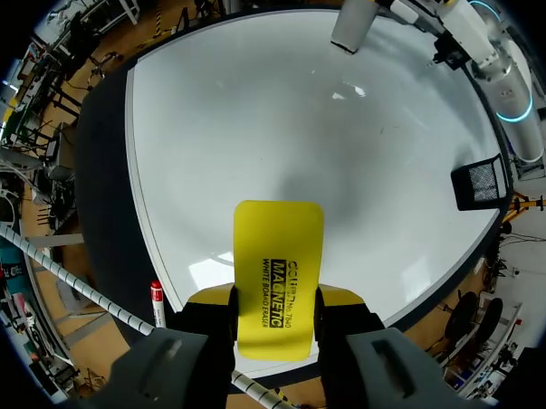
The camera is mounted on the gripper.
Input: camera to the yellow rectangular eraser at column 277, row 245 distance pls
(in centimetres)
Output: 9.9 cm
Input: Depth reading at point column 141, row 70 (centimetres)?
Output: 21.8 cm
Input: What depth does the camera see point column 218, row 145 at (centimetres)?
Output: 21.2 cm
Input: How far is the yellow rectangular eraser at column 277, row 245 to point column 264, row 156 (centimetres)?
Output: 13.7 cm
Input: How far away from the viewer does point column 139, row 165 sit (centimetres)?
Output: 20.9 cm
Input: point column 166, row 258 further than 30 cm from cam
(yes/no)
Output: no
